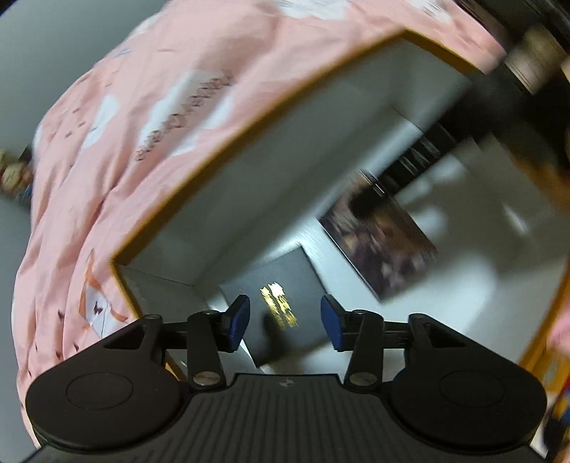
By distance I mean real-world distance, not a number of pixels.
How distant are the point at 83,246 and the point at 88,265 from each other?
1.22 inches

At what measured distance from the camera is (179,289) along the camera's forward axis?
0.209 m

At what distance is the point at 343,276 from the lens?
22.0cm

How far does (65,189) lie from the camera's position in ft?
0.989

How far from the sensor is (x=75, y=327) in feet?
0.838

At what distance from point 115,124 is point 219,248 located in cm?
28.4

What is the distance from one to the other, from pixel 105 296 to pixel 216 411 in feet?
0.934

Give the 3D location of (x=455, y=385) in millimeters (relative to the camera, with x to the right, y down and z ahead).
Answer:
(43, 37, 50)

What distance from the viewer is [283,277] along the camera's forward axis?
203 mm

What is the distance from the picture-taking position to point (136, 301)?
144 millimetres

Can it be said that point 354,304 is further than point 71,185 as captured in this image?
No

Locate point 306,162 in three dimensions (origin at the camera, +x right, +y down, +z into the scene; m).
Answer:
(0.018, -0.069, 0.233)

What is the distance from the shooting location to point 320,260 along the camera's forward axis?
227 mm

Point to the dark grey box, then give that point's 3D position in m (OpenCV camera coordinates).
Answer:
[281, 285], at (-0.004, 0.035, 0.202)

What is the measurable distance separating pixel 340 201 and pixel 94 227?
30.2cm

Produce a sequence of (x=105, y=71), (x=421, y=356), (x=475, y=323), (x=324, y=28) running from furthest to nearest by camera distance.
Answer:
1. (x=105, y=71)
2. (x=324, y=28)
3. (x=475, y=323)
4. (x=421, y=356)

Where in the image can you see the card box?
(381, 232)

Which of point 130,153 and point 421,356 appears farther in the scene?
point 130,153

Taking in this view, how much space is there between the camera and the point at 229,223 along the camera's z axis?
0.718 feet
